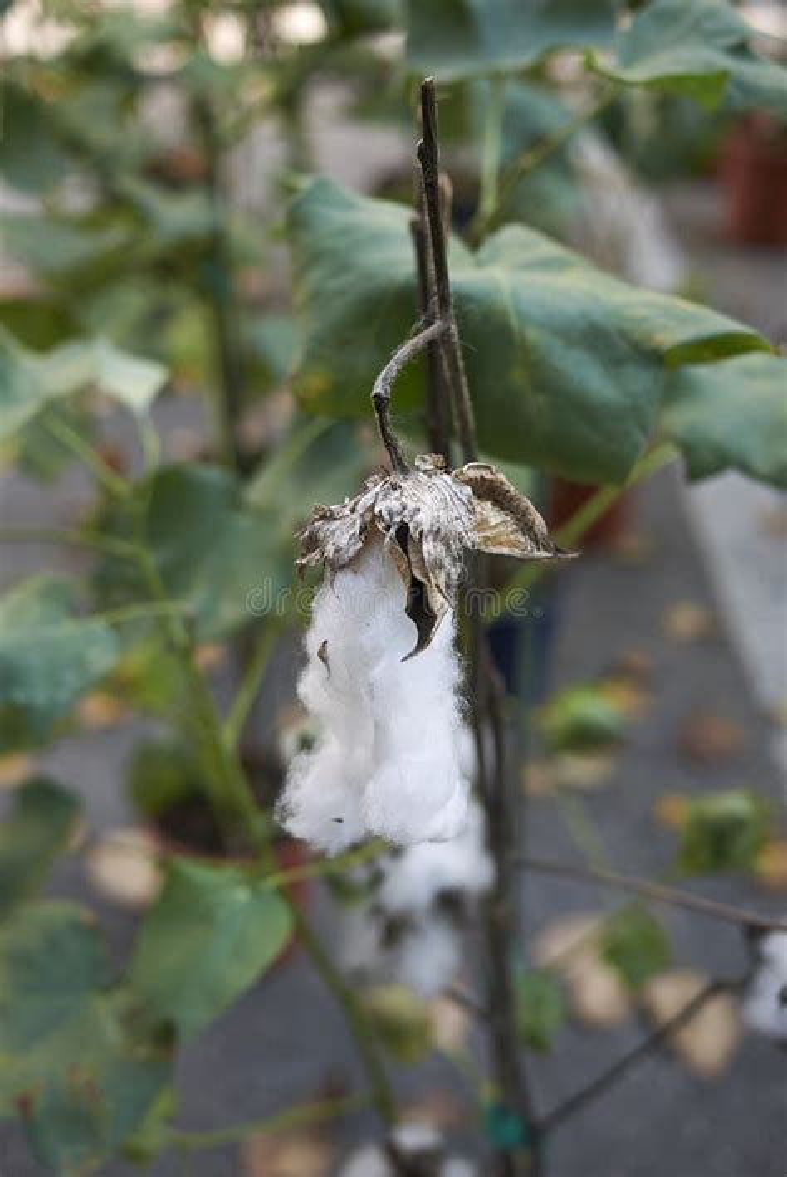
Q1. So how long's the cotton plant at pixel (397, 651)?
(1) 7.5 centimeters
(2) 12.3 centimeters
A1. 1

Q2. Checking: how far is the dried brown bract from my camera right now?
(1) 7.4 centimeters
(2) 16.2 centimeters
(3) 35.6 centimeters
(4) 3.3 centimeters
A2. 3

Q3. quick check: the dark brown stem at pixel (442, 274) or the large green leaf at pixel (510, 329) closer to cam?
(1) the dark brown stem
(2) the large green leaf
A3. 1

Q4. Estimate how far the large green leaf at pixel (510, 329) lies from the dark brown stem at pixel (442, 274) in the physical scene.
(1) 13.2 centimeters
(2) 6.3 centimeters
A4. 2

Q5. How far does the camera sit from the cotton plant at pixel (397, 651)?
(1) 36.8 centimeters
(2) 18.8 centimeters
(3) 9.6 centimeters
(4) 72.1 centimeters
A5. 1

